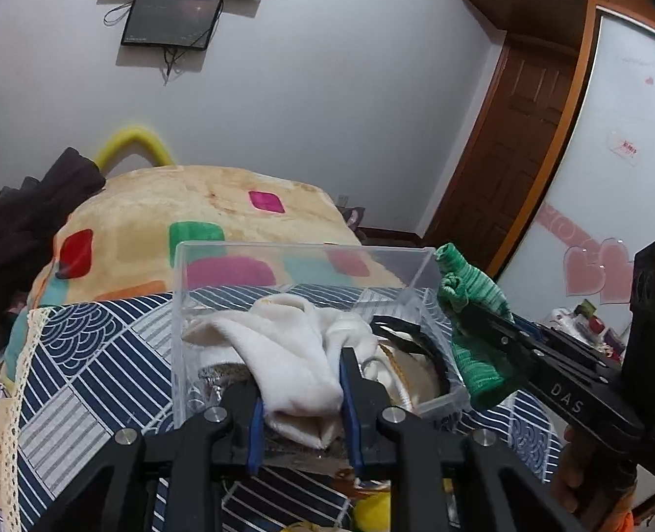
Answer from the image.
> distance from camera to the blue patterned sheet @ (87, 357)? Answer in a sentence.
The blue patterned sheet @ (87, 357) sits about 0.175 m away.
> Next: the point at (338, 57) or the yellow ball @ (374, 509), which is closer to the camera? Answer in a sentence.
The nearer one is the yellow ball @ (374, 509).
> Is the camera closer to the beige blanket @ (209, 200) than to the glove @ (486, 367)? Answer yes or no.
No
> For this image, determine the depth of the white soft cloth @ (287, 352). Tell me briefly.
About 0.104 m.
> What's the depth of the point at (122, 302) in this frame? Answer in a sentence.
That's 0.233 m.
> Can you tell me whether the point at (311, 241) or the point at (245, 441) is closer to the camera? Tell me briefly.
Should be the point at (245, 441).
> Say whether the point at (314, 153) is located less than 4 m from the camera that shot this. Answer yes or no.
Yes
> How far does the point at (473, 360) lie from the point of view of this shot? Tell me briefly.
Somewhere near 0.176 m.
